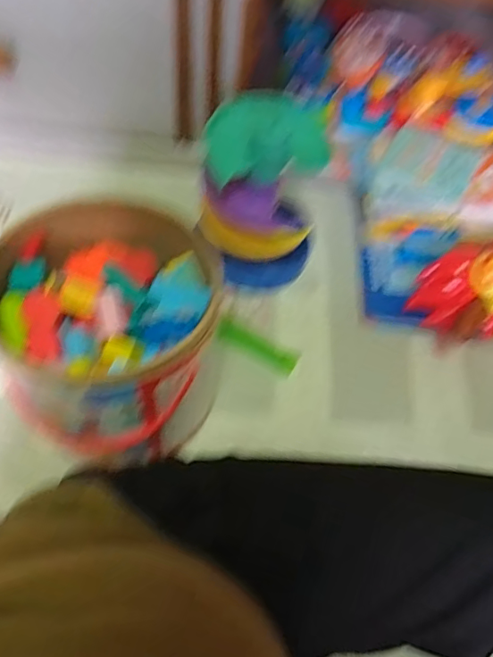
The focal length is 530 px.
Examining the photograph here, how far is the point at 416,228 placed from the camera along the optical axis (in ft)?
2.551

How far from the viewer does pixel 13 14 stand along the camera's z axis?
67.0 cm

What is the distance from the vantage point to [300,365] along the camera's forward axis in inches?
27.46

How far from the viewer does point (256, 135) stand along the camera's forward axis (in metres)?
0.616

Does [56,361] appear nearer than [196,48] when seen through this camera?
Yes

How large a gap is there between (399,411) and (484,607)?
32.0cm

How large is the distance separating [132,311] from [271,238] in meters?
0.237

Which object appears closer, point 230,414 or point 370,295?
point 230,414

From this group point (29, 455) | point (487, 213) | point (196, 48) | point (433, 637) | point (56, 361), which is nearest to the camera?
point (433, 637)

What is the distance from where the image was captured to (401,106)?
840mm

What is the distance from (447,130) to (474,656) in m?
0.750

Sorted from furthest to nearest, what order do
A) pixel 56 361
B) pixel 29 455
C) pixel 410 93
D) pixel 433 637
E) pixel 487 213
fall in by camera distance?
pixel 410 93 → pixel 487 213 → pixel 29 455 → pixel 56 361 → pixel 433 637

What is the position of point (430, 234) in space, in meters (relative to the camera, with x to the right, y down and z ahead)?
(0.273, -0.140, 0.783)

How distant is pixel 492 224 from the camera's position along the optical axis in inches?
30.15

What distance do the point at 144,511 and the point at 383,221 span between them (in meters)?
0.539

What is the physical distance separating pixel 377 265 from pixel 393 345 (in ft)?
0.398

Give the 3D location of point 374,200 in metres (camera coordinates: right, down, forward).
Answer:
(0.182, -0.182, 0.749)

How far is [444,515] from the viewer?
389 millimetres

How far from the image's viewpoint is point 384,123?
0.841 metres

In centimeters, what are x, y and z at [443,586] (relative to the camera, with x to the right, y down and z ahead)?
(14.0, 18.3, 37.4)

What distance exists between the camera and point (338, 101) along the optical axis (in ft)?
2.743

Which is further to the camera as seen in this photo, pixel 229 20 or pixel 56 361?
pixel 229 20

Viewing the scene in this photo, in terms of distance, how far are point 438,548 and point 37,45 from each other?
2.447ft
